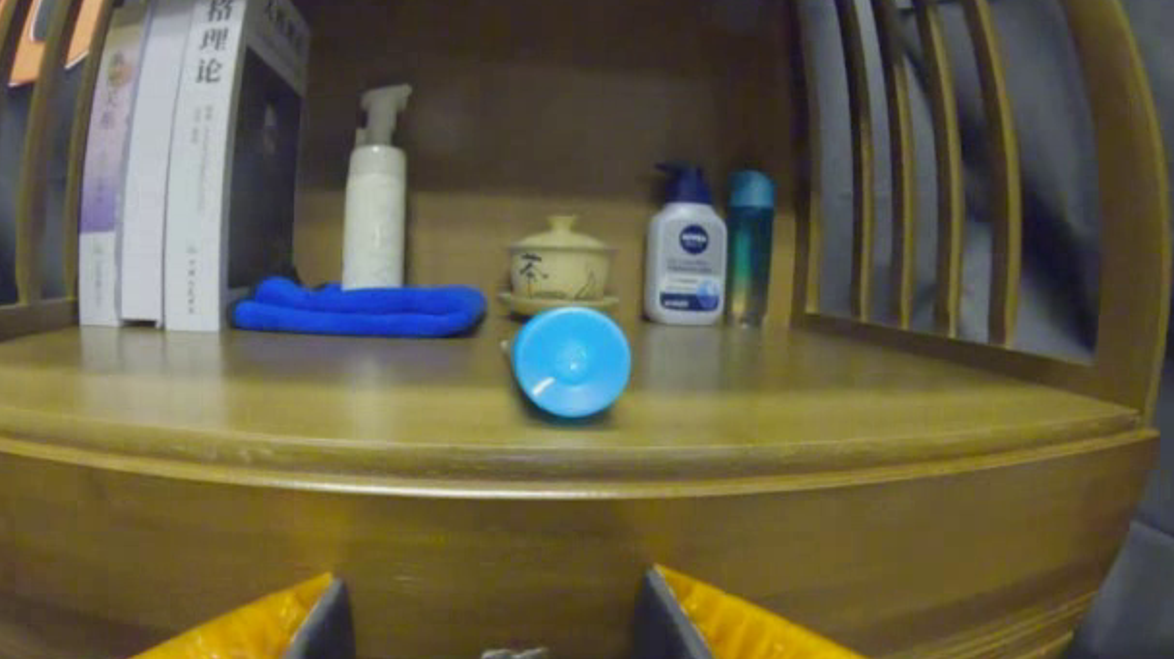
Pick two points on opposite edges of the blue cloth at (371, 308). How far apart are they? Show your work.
True span ~ 14.0 cm
Edges: (241, 302), (482, 314)
Span in pixels = sqrt((482 - 241)**2 + (314 - 302)**2) = 241 px
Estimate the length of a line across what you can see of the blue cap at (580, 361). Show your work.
True span ~ 3.2 cm
Edges: (513, 361), (629, 361)
Span in pixels = 629 - 513 = 116 px
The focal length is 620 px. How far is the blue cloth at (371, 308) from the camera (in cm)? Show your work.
Distance = focal length * true span / span in pixels = 620 * 14.0 / 241 = 36.0 cm
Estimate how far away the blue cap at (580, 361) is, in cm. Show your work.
Distance = focal length * true span / span in pixels = 620 * 3.2 / 116 = 17.1 cm
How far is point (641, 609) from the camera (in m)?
0.136
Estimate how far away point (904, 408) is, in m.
0.184
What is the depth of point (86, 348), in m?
0.250
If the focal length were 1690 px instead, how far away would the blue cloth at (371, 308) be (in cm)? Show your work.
Distance = focal length * true span / span in pixels = 1690 * 14.0 / 241 = 98.2 cm
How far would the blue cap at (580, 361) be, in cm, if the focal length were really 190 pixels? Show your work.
Distance = focal length * true span / span in pixels = 190 * 3.2 / 116 = 5.2 cm
